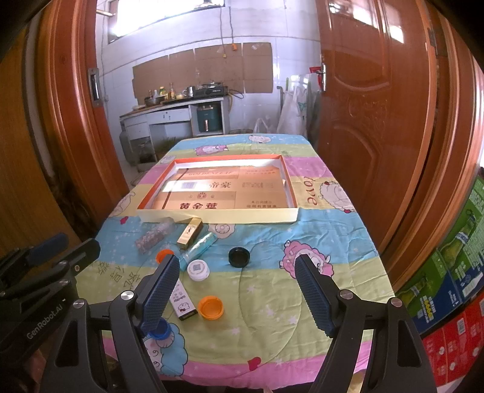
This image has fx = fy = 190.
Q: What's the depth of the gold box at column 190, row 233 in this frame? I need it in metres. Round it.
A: 0.29 m, roughly.
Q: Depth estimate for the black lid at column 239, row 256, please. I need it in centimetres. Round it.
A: I'd estimate 26 cm.
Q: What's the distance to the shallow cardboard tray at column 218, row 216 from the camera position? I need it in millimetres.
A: Approximately 317 mm.
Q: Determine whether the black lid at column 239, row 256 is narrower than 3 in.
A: Yes.
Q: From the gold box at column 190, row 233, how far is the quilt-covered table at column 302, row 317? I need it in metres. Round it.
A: 0.21 m
